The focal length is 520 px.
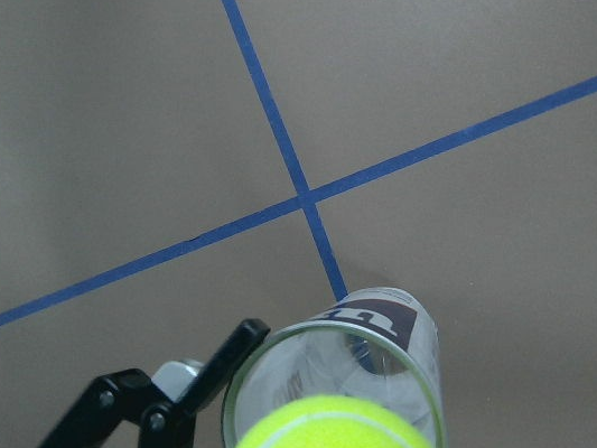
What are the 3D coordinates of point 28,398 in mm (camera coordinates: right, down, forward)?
(-230, 148, 432)

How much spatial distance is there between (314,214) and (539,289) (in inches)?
6.52

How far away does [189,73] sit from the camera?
0.412 m

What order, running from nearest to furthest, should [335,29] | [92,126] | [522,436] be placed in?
[522,436] < [335,29] < [92,126]

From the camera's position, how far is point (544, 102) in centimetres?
36.1

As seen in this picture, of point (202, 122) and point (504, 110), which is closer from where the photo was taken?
point (504, 110)

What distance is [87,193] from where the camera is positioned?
427mm

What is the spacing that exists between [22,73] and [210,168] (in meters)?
0.192

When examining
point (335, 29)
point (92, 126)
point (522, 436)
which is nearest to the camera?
point (522, 436)

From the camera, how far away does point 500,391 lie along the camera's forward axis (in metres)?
0.360

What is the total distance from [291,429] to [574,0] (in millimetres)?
368

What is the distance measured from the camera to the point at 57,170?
0.433 meters

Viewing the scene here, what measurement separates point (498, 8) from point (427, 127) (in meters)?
0.096

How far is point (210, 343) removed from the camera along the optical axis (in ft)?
1.320

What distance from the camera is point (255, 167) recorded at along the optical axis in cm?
40.0

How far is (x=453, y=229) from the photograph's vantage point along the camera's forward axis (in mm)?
370

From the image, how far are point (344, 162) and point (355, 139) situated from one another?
0.019 meters

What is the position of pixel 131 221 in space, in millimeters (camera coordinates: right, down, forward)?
(-136, -2, 418)

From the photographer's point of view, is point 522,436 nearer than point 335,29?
Yes

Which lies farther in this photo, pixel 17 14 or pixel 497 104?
pixel 17 14

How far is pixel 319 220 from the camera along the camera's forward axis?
1.276 feet

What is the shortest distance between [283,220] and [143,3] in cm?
21.2

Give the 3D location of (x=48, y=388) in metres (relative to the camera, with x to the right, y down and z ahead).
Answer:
(-0.211, 0.138, 0.429)
